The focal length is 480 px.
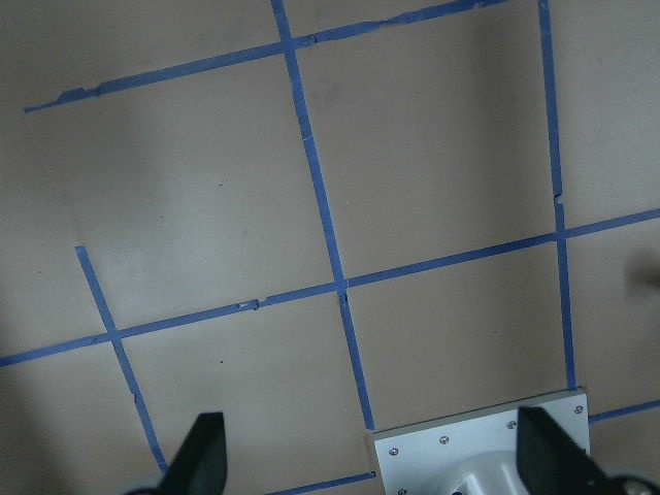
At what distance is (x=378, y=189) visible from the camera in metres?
0.480

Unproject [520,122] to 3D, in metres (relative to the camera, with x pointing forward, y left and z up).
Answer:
(0.469, -0.185, 0.125)

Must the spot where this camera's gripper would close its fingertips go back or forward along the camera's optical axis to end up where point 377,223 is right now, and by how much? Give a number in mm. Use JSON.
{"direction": "forward", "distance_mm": 330}

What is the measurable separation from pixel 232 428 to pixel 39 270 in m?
0.266

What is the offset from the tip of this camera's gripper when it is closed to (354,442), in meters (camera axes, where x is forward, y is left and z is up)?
(0.405, -0.015, -0.171)

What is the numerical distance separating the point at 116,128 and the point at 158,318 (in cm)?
19.5

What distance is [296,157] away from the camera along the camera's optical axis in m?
0.465

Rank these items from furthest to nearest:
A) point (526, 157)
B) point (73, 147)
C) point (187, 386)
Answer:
point (187, 386) > point (526, 157) > point (73, 147)

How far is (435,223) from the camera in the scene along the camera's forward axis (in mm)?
494

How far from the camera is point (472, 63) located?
45.0 centimetres

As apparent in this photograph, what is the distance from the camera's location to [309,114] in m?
0.454

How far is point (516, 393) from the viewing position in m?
0.560

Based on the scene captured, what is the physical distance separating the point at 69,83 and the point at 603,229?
1.798ft

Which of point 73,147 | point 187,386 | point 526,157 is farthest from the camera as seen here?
point 187,386

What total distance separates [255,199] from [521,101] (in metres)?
0.276

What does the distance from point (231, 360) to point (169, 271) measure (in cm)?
11.8

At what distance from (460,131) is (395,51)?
0.324ft

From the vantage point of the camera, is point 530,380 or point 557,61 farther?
point 530,380

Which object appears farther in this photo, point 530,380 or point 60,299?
point 530,380

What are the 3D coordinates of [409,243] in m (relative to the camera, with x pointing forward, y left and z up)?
(0.498, -0.082, 0.006)

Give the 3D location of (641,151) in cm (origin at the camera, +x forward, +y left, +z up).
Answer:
(48.5, -31.6, 10.0)

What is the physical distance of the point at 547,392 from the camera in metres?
0.562

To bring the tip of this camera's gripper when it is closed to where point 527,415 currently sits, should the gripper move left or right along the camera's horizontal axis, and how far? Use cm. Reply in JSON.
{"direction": "right", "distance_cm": 4.4}

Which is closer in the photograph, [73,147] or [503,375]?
[73,147]

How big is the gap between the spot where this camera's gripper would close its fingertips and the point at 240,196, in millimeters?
346

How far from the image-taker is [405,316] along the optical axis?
52.2cm

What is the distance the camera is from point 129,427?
0.539 meters
